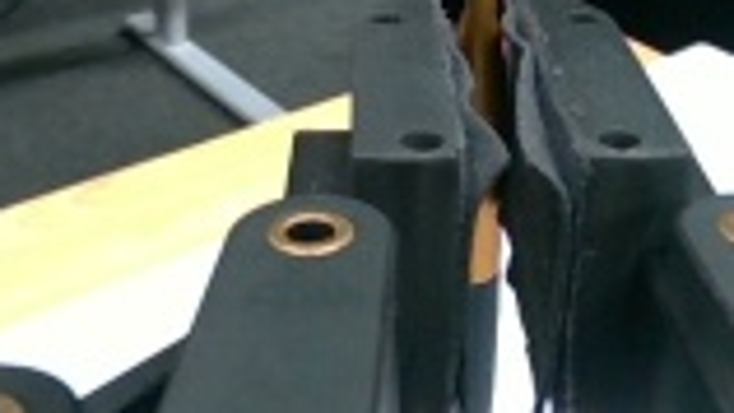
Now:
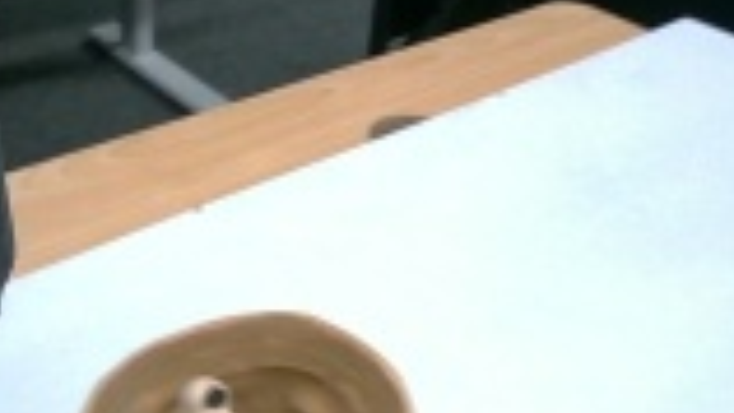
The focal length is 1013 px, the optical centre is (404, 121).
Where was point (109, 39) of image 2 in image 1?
[143, 28]
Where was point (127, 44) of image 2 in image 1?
[161, 33]
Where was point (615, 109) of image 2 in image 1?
hidden
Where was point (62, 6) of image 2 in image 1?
out of view
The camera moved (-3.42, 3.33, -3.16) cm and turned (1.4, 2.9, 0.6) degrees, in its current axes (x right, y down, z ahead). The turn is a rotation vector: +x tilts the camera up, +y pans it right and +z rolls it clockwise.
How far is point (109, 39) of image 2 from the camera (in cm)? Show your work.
Same point in image 1: (143, 28)
Lens distortion: small
Without the rotation = (143, 28) rotated by (-1.4, -2.9, -0.6) degrees = (87, 55)
Disparity in x = 87 - 109 = -22 px
Pixels from centre = 87 - 404 = -317 px
Depth = (focal length · move right - pixels from centre · move ahead) / disparity = (1013 · (-3.42) - (-317) · (-3.16)) / (-22) = (-3464.46 - 1001.72) / (-22) = -4466.18 / (-22) = 203.0 cm
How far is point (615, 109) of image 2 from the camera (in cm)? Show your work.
Same point in image 1: hidden, so can't triangulate
Depth by eye ≈ 56.4 cm
